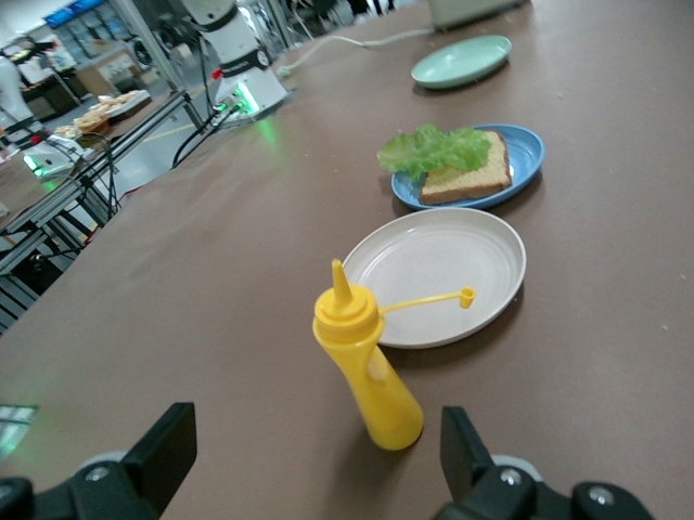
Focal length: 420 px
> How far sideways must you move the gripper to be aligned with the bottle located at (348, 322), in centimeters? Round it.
It's 1 cm right.
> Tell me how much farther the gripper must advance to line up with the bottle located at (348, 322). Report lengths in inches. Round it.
3 in along the approach axis.
